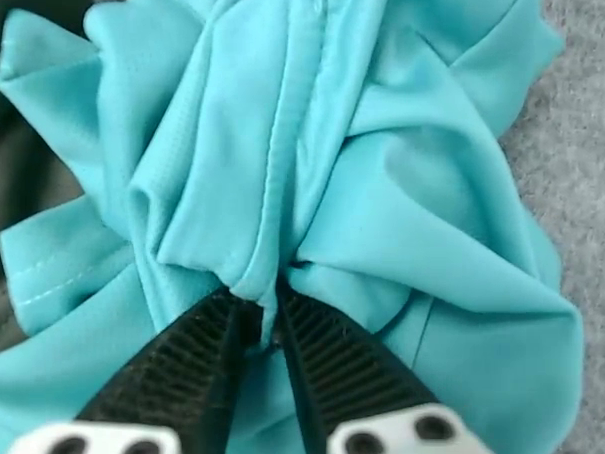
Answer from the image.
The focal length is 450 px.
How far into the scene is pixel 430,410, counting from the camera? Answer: 8.1cm
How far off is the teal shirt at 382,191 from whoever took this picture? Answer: 11.1cm
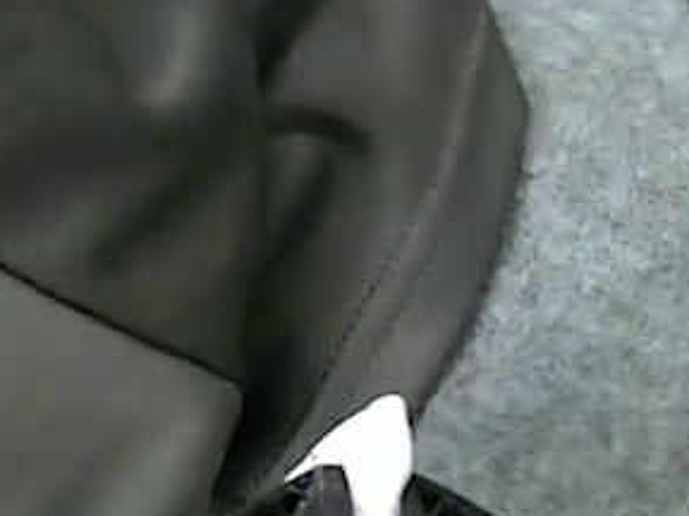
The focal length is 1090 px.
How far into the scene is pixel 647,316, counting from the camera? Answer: 20.9cm
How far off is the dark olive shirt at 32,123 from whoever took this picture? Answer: 13.5cm
